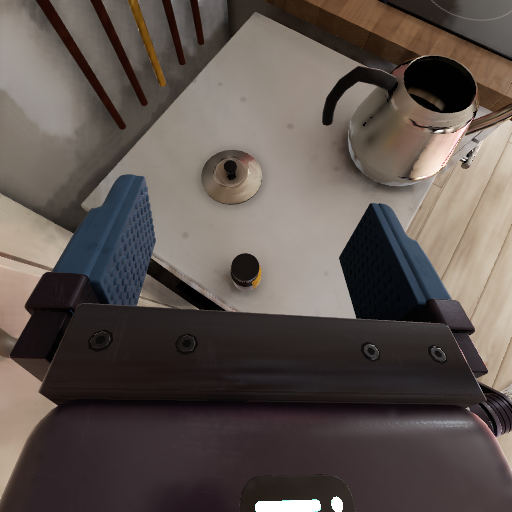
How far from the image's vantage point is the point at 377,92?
1.479 feet

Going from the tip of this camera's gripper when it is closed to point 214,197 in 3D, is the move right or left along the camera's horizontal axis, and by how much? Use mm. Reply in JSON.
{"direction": "left", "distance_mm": 77}

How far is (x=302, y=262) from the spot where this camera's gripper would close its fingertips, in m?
0.370

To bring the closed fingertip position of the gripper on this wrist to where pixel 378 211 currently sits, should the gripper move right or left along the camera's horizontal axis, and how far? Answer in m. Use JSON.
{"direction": "right", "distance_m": 0.052}

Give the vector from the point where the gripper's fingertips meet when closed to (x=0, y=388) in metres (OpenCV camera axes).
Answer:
(-0.217, 0.128, 0.106)

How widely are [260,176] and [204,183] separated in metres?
0.106

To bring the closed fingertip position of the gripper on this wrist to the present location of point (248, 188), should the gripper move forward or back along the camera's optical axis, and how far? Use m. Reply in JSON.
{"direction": "forward", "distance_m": 0.384}

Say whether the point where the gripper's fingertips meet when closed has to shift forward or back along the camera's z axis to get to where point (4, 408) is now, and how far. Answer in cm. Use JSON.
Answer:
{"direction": "forward", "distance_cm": 12.6}

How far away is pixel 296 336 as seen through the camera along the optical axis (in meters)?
0.066

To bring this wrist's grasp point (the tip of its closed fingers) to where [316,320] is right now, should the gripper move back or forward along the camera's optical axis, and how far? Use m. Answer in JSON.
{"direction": "back", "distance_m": 0.060}

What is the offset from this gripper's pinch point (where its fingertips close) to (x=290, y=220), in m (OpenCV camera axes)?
(0.063, -0.050, 0.380)

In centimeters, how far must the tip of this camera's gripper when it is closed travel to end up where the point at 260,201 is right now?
39.9

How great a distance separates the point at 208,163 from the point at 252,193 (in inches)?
4.11

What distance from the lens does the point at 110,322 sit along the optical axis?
6.2cm

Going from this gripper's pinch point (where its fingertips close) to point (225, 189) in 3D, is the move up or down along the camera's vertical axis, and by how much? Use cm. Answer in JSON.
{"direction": "up", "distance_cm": 10.6}

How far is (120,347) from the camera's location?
0.058 metres

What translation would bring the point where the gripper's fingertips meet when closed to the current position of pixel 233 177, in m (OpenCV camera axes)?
(-0.042, -0.129, 0.381)

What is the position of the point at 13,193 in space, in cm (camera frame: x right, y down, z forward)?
(-47.7, -12.3, 54.8)

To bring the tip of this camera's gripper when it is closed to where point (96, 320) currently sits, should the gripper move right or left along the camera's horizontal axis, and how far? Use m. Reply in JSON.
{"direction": "left", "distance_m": 0.036}

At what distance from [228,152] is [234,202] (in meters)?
0.105
